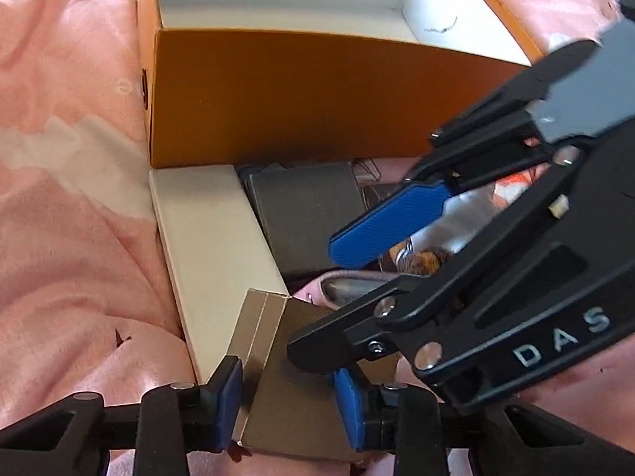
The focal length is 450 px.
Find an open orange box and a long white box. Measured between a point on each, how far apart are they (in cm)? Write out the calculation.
Open orange box: at (304, 103), depth ≈ 25.6 cm
Long white box: at (209, 246), depth ≈ 26.1 cm
Difference across the image ≈ 10.3 cm
Depth difference = 26.1 - 25.6 = 0.5 cm
Straight-line distance = sqrt(difference across the image^2 + depth difference^2) = sqrt(10.3^2 + 0.5^2) = 10.3 cm
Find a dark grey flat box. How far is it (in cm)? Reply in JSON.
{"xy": [304, 210], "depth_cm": 27.8}
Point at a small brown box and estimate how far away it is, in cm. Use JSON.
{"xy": [292, 401], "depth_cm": 14.9}
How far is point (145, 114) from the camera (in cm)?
27.2
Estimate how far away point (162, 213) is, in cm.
26.1
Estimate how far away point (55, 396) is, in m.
0.15
